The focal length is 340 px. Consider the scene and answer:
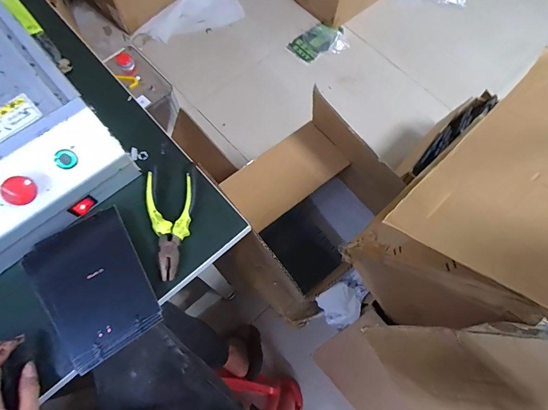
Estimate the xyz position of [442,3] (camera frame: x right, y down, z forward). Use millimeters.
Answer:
(862, -1031, 1733)

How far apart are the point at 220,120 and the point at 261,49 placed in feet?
1.29

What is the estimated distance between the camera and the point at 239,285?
1037mm

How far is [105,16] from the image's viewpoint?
1559 millimetres

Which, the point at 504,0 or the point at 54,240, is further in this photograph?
the point at 504,0

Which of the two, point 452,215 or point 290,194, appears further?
point 290,194

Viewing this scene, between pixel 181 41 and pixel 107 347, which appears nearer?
pixel 107 347

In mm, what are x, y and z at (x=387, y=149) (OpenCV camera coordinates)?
(463, -227, 1386)

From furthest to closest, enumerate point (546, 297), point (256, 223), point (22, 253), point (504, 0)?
1. point (504, 0)
2. point (256, 223)
3. point (22, 253)
4. point (546, 297)

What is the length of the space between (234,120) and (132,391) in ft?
3.65

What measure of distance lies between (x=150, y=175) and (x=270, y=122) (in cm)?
101.9

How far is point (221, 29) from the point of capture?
160.1 centimetres

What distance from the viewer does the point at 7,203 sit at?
351 millimetres

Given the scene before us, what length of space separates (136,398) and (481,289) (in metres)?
0.49

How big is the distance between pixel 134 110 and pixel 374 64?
1423 millimetres

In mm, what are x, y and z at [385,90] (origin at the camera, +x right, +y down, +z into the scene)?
(543, -559, 1657)

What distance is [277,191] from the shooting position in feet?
2.70

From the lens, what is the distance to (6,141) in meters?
0.35

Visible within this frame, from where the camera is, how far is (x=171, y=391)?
1.677 ft

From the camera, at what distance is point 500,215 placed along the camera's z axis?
360 mm

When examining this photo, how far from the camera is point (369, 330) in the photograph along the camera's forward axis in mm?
394

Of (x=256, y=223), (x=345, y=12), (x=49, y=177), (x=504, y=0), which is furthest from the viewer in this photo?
(x=504, y=0)

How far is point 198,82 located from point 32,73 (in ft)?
3.95
